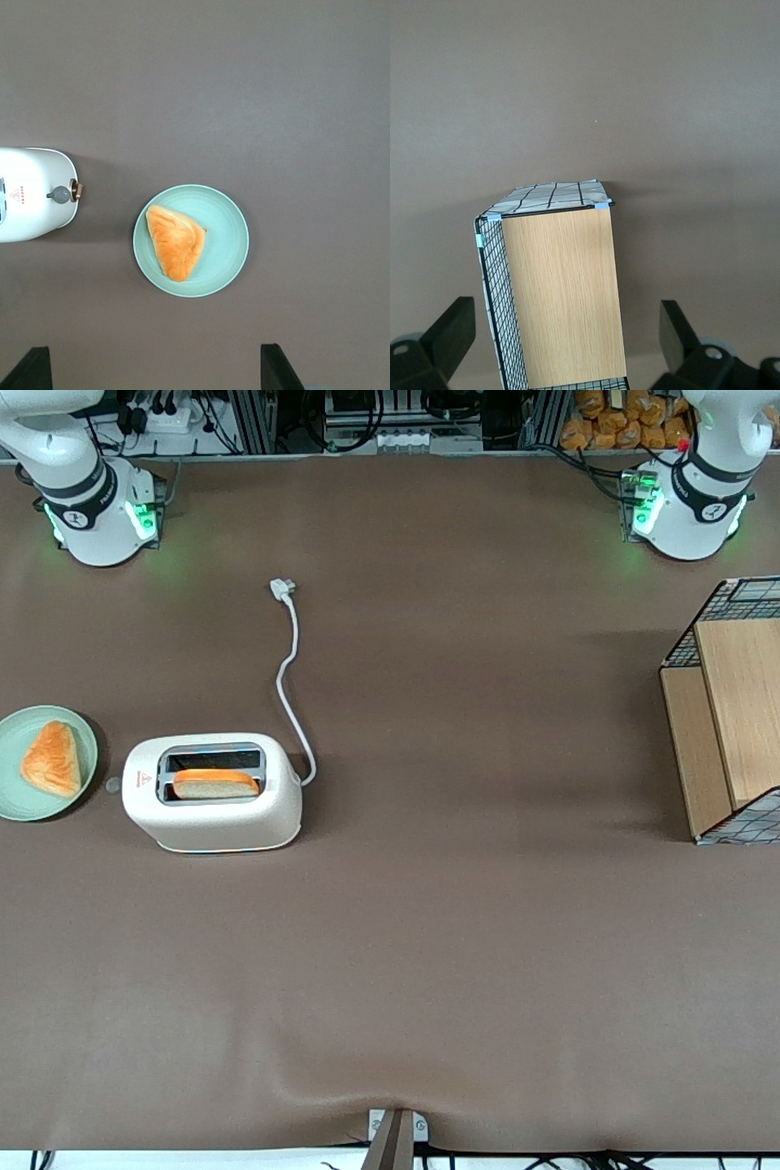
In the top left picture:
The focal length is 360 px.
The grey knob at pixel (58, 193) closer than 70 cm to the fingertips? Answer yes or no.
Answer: yes
